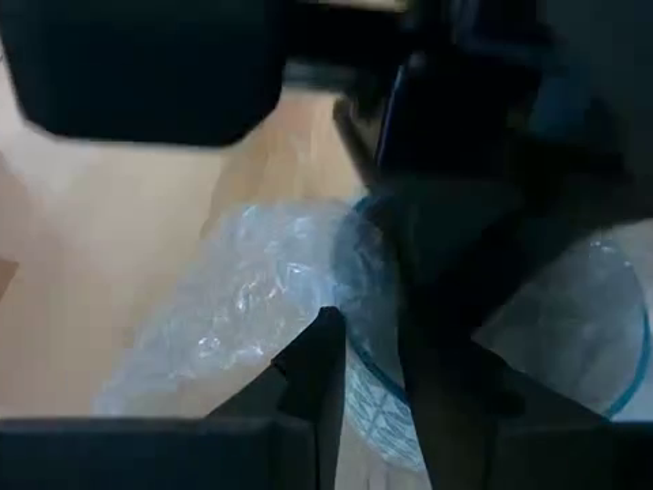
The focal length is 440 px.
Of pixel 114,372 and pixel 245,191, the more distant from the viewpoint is pixel 245,191.
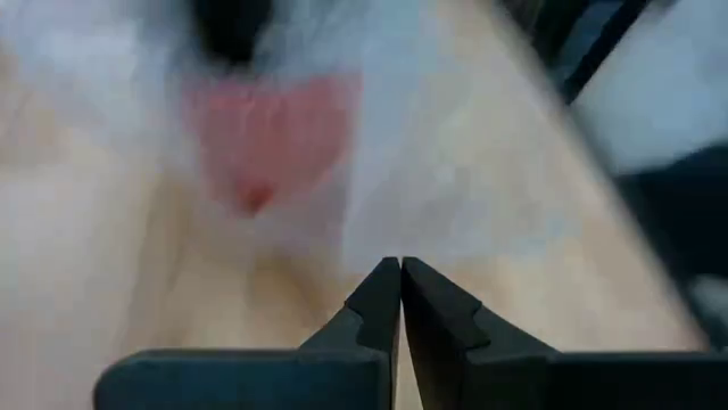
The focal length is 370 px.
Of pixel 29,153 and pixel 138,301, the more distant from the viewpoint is pixel 29,153.
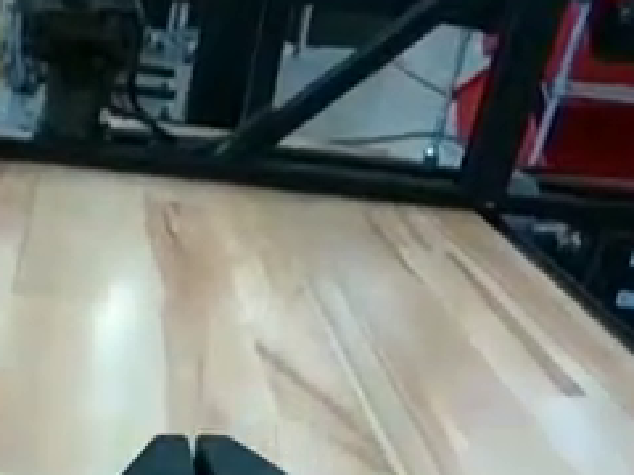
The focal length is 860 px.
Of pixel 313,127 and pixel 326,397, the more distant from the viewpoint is pixel 313,127.
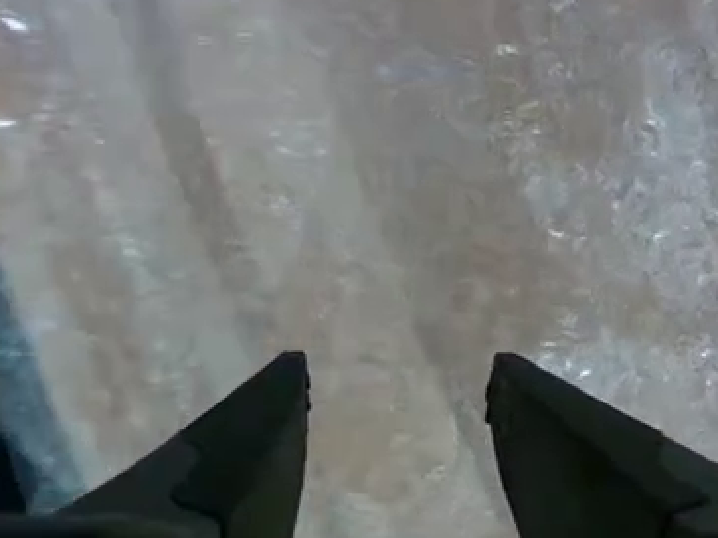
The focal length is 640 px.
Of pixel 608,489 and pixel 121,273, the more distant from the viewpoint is pixel 121,273.
